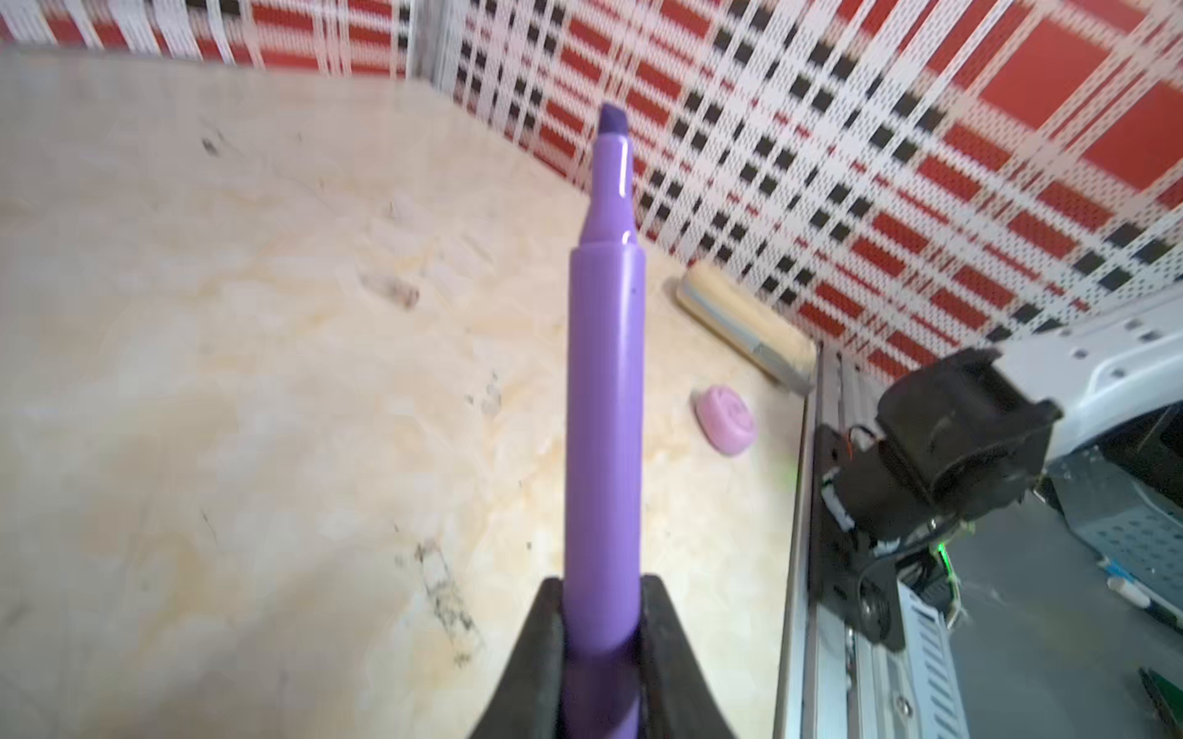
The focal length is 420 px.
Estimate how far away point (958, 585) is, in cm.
35.6
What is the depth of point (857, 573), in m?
0.303
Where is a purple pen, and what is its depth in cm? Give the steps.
Position in the image: (605, 334)
Edges: (567, 419), (642, 420)
Size in the image = sqrt((642 - 567)**2 + (420 - 419)**2) = 75 px
Real size ~ 1.3 cm
Depth = focal length * real size / size in the image = 420 * 1.3 / 75 = 7.3 cm
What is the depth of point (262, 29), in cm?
49.6
